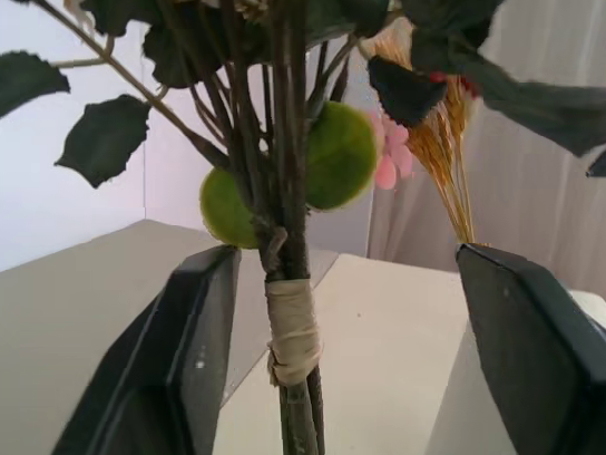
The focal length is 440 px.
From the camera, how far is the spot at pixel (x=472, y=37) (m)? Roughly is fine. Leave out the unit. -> 0.09
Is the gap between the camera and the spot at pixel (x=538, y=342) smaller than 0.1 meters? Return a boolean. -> true
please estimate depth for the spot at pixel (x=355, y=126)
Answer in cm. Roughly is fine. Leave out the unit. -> 11
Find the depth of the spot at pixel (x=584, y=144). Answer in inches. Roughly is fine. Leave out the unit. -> 3
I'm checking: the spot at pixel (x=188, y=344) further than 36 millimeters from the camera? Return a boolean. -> true
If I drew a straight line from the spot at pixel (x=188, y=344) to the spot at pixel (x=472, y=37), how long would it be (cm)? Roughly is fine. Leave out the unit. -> 8
